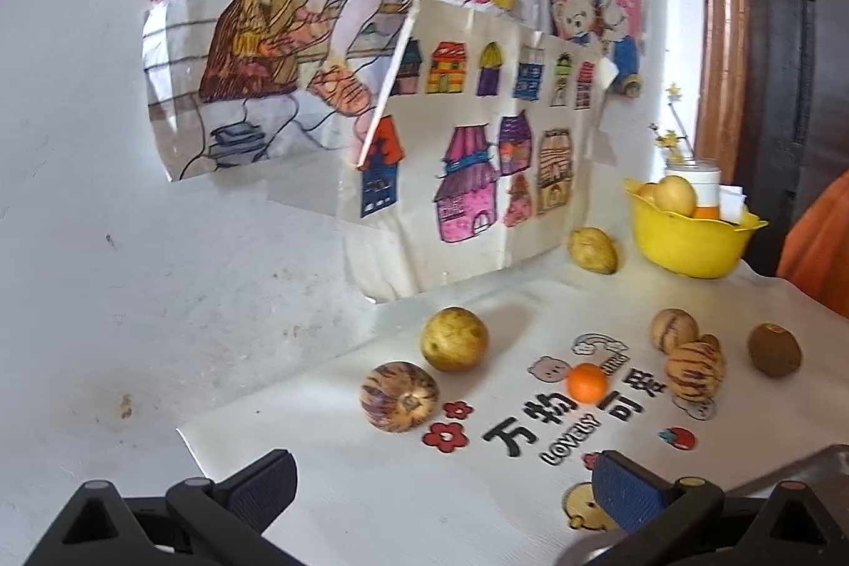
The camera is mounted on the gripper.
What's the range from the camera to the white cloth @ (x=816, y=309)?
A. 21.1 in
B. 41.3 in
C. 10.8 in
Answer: A
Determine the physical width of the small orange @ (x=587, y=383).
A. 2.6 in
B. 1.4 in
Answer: B
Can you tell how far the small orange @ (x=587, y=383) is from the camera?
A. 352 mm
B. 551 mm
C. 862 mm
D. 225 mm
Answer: A
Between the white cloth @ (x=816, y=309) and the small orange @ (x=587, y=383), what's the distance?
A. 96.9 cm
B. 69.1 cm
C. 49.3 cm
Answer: C
